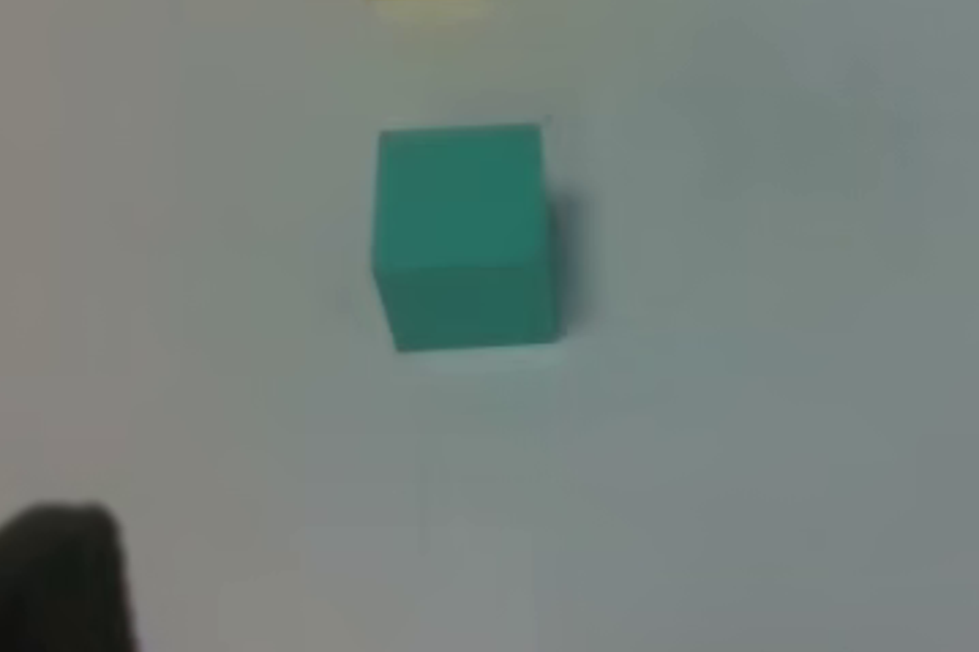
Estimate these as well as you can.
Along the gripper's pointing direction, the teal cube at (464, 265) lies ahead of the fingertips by 236 millimeters.
